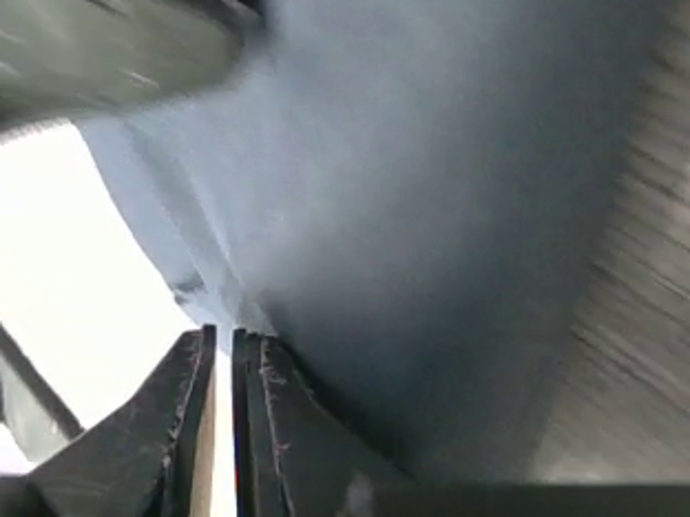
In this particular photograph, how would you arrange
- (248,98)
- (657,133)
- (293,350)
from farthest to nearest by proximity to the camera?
(293,350) → (248,98) → (657,133)

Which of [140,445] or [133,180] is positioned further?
[133,180]

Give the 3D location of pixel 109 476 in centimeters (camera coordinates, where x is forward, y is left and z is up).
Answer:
(8.2, 2.3, -2.1)

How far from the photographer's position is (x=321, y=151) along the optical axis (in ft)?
0.395

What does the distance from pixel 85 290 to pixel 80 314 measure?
0.054 ft

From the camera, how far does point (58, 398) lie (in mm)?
349

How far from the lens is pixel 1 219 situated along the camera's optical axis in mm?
278

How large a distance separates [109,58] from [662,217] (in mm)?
65

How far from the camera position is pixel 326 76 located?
4.42 inches

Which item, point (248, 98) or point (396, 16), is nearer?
point (396, 16)

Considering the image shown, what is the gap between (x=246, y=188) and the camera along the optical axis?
5.42 inches

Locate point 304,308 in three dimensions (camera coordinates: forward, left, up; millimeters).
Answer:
(139, 7, -8)

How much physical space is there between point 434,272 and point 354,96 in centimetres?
2.5

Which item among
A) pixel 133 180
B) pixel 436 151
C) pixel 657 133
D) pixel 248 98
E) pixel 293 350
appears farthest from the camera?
pixel 133 180

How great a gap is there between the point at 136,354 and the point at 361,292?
0.408 feet

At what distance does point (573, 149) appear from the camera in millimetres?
90

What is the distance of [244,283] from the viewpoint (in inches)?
5.98

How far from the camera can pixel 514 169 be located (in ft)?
0.318

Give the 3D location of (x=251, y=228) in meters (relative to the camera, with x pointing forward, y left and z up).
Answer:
(0.142, 0.016, 0.005)

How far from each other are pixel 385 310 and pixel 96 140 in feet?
0.271

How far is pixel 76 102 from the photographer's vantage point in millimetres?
110

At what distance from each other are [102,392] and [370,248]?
7.39 inches

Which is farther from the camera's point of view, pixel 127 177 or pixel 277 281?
pixel 127 177
